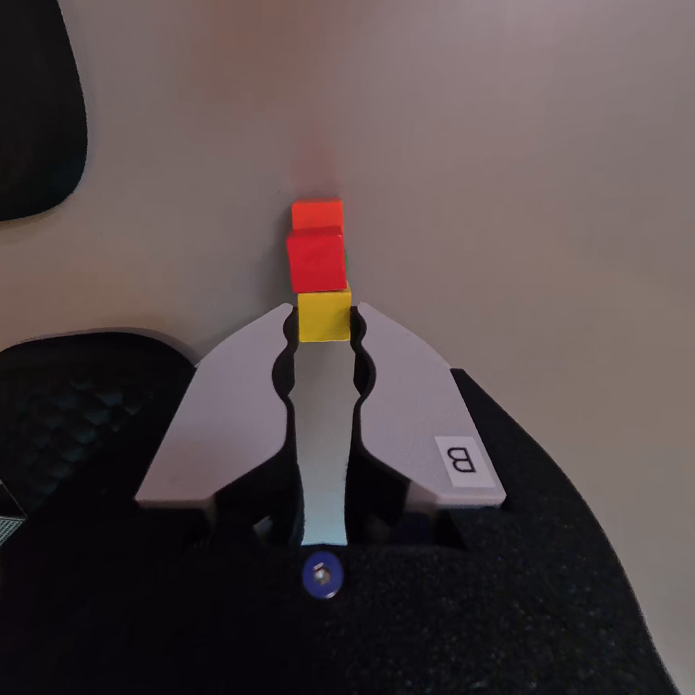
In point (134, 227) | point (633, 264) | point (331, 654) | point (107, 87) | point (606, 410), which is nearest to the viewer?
point (331, 654)

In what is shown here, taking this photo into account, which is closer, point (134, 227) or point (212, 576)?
point (212, 576)

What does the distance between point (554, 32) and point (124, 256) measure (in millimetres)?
198

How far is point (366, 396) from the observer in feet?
0.309

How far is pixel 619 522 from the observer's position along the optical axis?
0.267 metres

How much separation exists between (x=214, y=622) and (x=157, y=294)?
0.156m

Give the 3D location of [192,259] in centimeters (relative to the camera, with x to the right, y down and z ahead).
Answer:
(-7.4, -4.2, 16.0)

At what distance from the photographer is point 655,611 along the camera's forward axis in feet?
1.070

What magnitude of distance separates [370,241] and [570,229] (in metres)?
0.092

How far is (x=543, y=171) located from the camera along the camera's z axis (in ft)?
0.500

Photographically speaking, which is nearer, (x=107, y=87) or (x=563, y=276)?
(x=107, y=87)

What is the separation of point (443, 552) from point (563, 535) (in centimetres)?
2.3

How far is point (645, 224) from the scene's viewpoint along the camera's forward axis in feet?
0.547

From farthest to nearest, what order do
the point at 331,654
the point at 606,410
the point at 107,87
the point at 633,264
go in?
the point at 606,410 > the point at 633,264 > the point at 107,87 > the point at 331,654

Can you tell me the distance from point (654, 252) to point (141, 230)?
0.240 m

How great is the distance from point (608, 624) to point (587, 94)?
17.4cm

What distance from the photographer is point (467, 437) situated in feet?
0.257

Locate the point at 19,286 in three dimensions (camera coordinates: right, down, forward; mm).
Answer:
(-159, -30, 159)

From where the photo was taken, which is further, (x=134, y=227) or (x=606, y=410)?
(x=606, y=410)

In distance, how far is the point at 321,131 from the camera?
0.457 ft

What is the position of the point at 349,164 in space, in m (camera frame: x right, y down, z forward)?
(0.000, -0.079, 0.146)

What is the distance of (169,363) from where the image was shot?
0.174m

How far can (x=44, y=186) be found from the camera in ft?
0.427
